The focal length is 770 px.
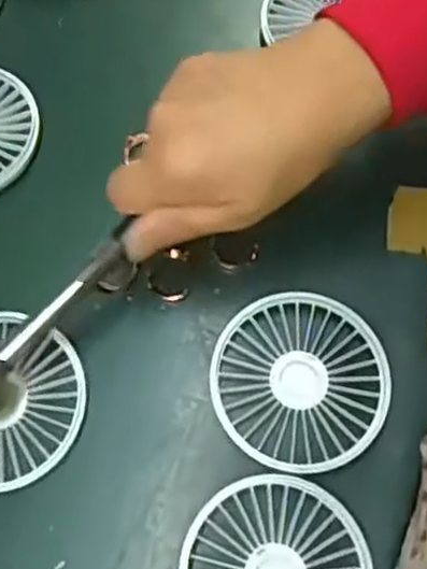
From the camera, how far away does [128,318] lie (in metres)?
0.418

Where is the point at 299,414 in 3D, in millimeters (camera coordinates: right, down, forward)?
(43, 65, 396)

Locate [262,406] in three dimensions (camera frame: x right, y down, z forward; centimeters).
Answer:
(2.5, 6.1, 40.0)

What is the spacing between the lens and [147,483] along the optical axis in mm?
396

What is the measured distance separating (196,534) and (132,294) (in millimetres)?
125

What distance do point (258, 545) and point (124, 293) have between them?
143 millimetres

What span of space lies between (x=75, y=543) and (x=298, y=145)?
0.720ft

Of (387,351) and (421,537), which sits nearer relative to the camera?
(421,537)

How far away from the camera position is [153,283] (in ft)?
1.382

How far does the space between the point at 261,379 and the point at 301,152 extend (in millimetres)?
125

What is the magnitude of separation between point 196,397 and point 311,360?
6.2 centimetres

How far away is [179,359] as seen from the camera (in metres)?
0.413

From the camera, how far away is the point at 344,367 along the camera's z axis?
407mm

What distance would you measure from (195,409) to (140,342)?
4.6 centimetres

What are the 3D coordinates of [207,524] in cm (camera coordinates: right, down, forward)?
(-0.3, 11.3, 37.8)

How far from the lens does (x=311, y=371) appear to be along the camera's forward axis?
401 mm

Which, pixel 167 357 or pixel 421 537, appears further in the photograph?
pixel 167 357

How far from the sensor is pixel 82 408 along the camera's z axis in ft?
1.314

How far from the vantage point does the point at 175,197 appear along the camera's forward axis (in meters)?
0.353

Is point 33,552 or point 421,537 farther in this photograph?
point 33,552

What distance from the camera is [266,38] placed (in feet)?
1.527
